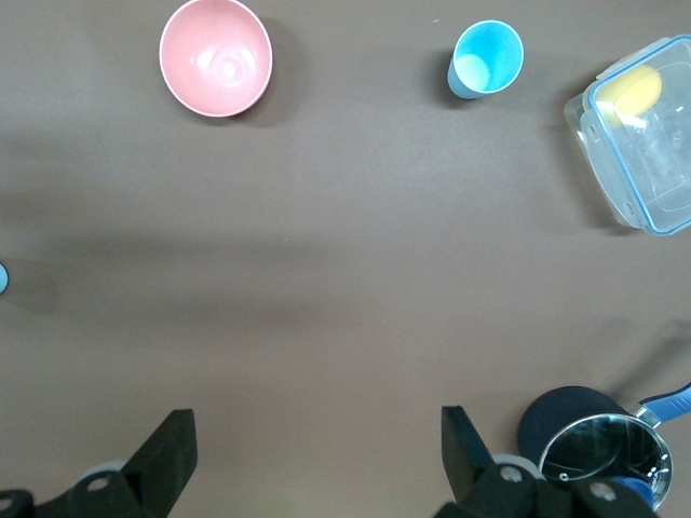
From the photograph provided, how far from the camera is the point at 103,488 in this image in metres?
0.101

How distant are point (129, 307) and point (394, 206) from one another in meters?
0.407

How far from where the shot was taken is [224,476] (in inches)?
25.32

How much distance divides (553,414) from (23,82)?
83.9 cm

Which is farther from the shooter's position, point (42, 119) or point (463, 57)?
point (42, 119)

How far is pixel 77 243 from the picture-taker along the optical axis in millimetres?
588

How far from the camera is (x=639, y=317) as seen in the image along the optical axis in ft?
1.915

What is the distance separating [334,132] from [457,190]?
182mm

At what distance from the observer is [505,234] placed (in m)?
0.569

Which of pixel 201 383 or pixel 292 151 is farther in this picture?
pixel 201 383

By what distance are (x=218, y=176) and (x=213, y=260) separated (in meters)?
0.117

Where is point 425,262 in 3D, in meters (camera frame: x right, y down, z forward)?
(0.107, 0.003, 0.578)

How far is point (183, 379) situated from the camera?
618 millimetres

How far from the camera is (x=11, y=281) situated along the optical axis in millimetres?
599

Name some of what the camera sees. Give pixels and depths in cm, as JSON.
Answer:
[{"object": "single cup", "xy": [485, 60], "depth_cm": 52.4}, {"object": "container", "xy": [644, 134], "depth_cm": 48.6}]

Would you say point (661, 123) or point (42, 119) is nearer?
point (661, 123)

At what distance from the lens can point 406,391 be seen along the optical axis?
2.002ft

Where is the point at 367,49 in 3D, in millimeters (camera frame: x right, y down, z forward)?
(25, -273, 535)
